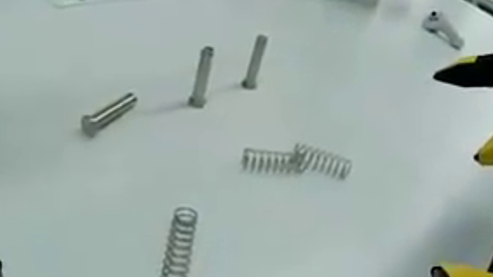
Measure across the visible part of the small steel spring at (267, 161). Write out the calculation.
Real size: about 4.8 cm
Edges: (242, 159), (298, 164)
Apparent size = sqrt((298 - 242)^2 + (164 - 159)^2) = 56 px
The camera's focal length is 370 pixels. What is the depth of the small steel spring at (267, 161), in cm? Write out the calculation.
Distance from the camera = focal length * real size / apparent size = 370 * 4.8 / 56 = 31.7 cm
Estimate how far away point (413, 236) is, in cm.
25.8
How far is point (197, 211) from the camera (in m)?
0.245
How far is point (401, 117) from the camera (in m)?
0.414
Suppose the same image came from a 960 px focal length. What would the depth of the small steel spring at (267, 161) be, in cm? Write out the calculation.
Distance from the camera = focal length * real size / apparent size = 960 * 4.8 / 56 = 82.3 cm
